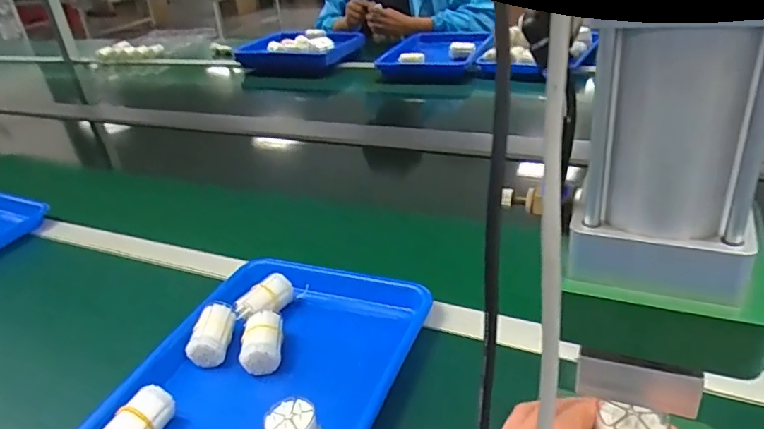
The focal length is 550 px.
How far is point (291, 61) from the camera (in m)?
1.607
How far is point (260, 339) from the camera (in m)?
0.542
